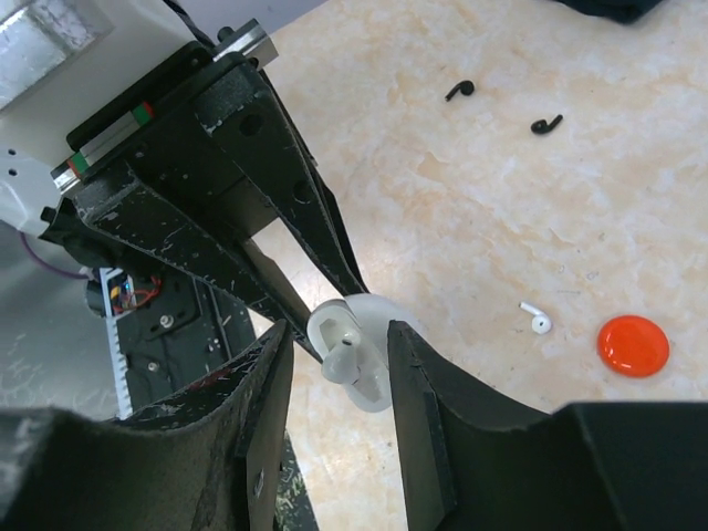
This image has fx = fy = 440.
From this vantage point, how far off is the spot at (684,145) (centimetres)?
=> Close to 39.4 centimetres.
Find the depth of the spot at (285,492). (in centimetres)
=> I'd estimate 39.1 centimetres.
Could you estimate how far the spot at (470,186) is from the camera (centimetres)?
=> It's about 44.0 centimetres away.
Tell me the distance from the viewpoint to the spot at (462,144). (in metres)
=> It's roughly 0.460 metres from the lens.
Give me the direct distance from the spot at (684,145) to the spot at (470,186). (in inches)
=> I'd say 7.6 inches.
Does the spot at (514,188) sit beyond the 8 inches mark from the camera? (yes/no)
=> Yes
